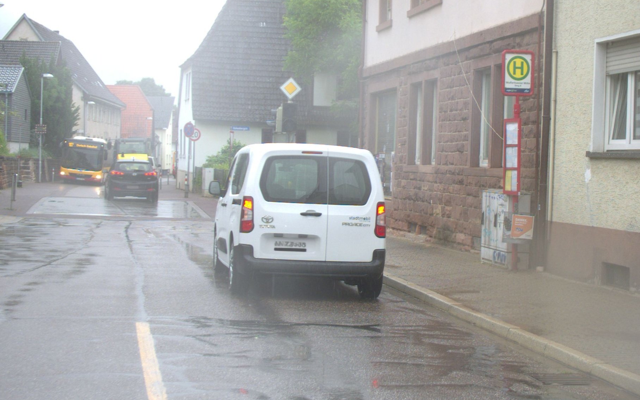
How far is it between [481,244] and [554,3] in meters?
4.68

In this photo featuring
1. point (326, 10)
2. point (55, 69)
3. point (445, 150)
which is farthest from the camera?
point (55, 69)

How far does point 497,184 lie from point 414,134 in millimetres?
5752

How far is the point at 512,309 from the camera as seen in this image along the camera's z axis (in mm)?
13098

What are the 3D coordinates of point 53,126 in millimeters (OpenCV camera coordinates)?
(-15431, -4205, 69755)

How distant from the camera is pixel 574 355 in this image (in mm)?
9950

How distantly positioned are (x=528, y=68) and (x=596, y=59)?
1.43m

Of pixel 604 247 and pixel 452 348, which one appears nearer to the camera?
pixel 452 348

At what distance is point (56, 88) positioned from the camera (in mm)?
78889

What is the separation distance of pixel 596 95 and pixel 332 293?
4477 millimetres

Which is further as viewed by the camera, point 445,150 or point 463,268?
point 445,150

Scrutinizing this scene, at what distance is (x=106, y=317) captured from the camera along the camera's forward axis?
11.8m

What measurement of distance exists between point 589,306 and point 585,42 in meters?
3.97

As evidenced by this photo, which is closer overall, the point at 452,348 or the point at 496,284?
the point at 452,348

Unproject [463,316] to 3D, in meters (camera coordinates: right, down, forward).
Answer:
(1.54, 1.25, 13.04)

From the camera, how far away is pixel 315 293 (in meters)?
13.6

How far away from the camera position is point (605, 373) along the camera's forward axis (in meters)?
9.22

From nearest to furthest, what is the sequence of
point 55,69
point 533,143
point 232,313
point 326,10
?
point 232,313, point 533,143, point 326,10, point 55,69

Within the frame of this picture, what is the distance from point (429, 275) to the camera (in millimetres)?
16679

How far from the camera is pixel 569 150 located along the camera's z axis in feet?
53.3

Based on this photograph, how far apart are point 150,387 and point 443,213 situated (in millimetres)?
14564

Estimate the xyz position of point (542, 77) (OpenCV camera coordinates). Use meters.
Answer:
(3.11, -1.70, 16.84)

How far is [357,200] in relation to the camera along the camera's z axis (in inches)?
539
